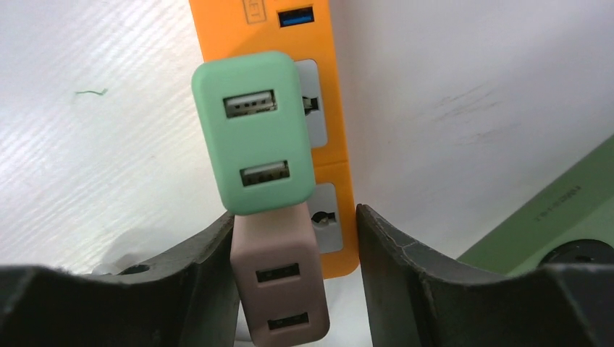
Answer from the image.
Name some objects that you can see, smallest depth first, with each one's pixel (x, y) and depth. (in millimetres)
green USB adapter: [250, 110]; 79 mm
orange power strip: [301, 30]; 112 mm
green box: [579, 204]; 145 mm

